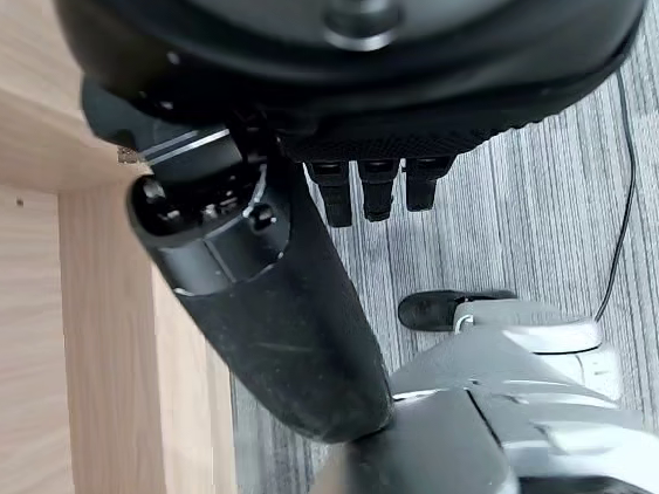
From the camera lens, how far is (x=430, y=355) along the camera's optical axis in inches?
7.22

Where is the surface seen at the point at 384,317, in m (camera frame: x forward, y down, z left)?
(0.601, 0.121, -0.095)

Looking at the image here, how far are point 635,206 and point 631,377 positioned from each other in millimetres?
250

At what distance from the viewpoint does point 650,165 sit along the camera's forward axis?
508 millimetres

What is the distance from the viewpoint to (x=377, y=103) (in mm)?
51

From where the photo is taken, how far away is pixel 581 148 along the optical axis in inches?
21.09

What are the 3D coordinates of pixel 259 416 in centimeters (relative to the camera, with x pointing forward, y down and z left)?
(65.9, 31.4, 13.0)

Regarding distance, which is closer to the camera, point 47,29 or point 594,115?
point 47,29

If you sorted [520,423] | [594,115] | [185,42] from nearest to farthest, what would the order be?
1. [185,42]
2. [520,423]
3. [594,115]

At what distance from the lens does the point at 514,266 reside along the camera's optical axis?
548 mm

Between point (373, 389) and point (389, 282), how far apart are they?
0.511 metres

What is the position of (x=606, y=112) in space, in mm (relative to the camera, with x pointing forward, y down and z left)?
(530, -204, -422)

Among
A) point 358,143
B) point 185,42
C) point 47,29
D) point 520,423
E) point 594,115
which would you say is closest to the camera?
point 185,42

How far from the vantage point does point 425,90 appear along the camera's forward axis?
4.9 centimetres

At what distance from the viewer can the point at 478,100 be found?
0.171 feet

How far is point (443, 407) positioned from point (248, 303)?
0.308 ft

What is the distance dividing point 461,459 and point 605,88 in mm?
655

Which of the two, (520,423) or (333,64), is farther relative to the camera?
(520,423)

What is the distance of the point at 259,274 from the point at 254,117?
0.084 ft

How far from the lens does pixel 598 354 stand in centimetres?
27.6

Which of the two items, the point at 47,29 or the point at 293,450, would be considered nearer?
the point at 47,29

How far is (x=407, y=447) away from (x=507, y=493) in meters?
0.029

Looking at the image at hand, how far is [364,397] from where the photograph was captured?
0.096 metres
